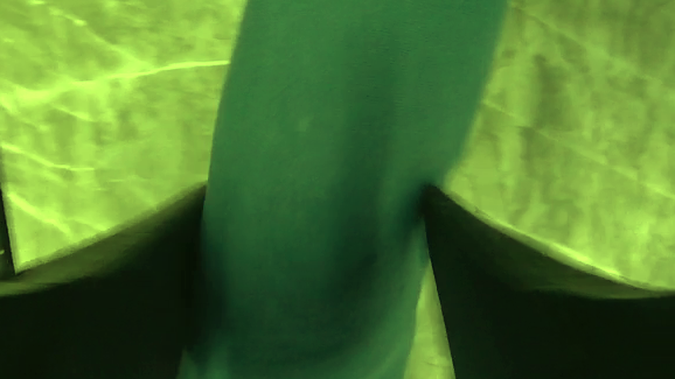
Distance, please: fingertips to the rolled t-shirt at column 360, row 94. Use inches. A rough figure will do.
2 inches
